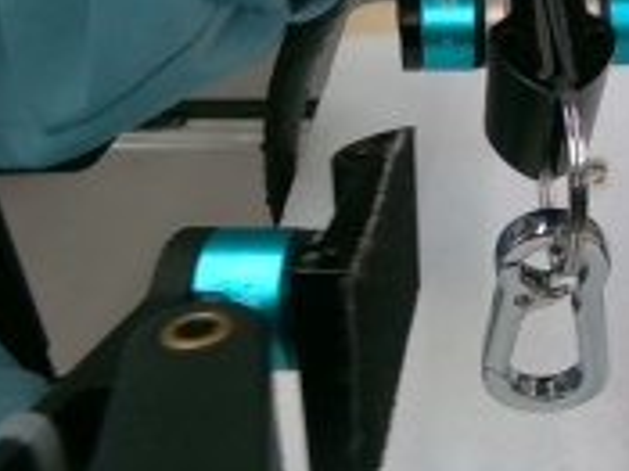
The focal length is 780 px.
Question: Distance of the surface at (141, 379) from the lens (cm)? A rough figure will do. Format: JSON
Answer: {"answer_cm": 7}

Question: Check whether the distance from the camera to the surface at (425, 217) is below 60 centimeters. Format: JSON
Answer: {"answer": true}

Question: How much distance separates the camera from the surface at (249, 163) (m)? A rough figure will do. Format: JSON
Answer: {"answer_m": 1.55}

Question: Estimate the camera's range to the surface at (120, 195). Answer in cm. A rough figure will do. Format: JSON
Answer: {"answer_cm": 155}

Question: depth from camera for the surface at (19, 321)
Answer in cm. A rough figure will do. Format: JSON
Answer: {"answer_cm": 69}

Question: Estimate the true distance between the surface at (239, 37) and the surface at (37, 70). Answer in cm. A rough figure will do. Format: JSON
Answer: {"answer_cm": 9}

